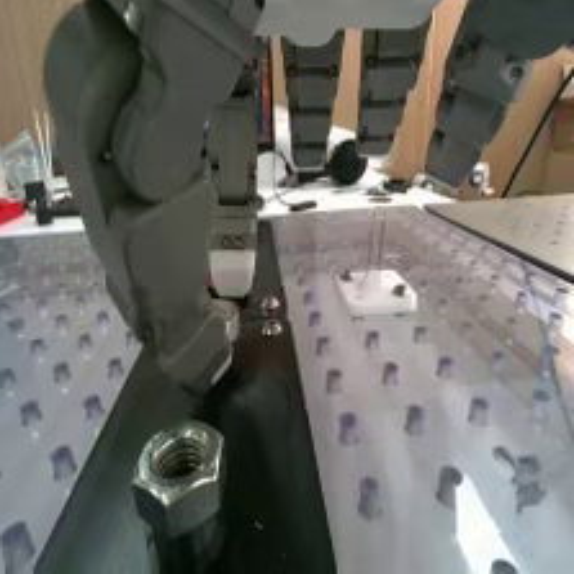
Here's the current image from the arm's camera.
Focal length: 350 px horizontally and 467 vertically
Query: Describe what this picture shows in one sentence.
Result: A grey robotic hand reaches down over a black strip between clear perforated panels, with a shiny metal hex nut in the foreground.
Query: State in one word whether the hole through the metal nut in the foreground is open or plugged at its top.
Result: Open
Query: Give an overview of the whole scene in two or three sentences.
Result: A grey, jointed robotic hand hangs over a work surface made of clear panels with rows of holes, split by a black strip. A shiny threaded hex nut stands at the front of the strip, and a small white plate is fixed to the panel on the right. Behind it are a white surface with assorted items and a wood-toned background.
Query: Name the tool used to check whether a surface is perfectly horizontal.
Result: A spirit level
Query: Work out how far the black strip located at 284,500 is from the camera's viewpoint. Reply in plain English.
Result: It's 92 mm away.
